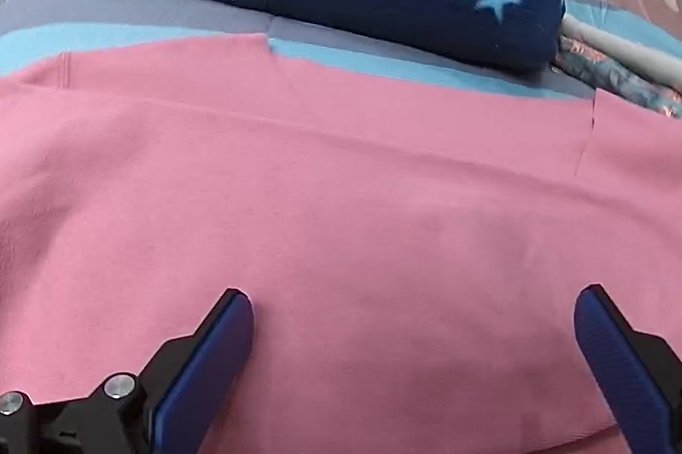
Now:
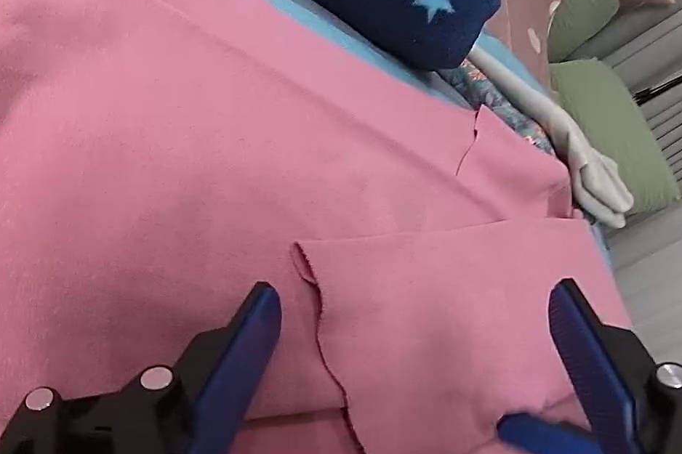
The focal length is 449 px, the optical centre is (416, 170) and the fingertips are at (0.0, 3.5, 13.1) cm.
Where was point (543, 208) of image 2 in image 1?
out of view
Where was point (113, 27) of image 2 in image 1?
[134, 144]
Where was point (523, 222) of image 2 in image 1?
[673, 209]
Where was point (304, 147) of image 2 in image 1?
[357, 202]
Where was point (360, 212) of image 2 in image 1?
[436, 256]
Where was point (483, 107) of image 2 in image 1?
[600, 91]
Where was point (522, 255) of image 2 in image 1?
[677, 248]
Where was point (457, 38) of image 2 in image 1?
[536, 28]
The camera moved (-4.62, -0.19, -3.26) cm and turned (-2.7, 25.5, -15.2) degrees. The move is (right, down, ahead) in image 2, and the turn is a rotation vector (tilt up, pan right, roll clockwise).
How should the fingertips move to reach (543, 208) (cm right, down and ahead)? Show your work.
In image 1: out of view, so can't triangulate
Depth by eye ≈ 33.4 cm
Right of the camera ≈ 9.7 cm
Down from the camera ≈ 2.9 cm
From the fingertips = (right, down, depth) − fingertips = (9.7, 2.9, 33.4) − (0.0, 3.5, 13.1) = (9.7, -0.6, 20.3) cm
Between the fingers? no
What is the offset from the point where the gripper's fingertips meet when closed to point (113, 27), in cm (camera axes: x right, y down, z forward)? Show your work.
In image 1: (134, 144)
Lens distortion: noticeable, but triangulation still works here
Without the rotation = (134, 144) rotated by (2.7, -25.5, 15.2) degrees = (-259, -51)
Shift in x = -259 − 113 = -372 px
Pixels from centre = -259 − 416 = -675 px
Depth = (focal length × move right − pixels from centre × move ahead) / shift = (449 × (-4.62) − (-675) × (-3.26)) / (-372) = (-2074.38 − 2200.5) / (-372) = -4274.88 / (-372) = 11.5 cm
Right of the camera ≈ -9.8 cm
Down from the camera ≈ -4.6 cm
From the fingertips = (right, down, depth) − fingertips = (-9.8, -4.6, 11.5) − (0.0, 3.5, 13.1) = (-9.8, -8.1, -1.6) cm
Between the fingers? no
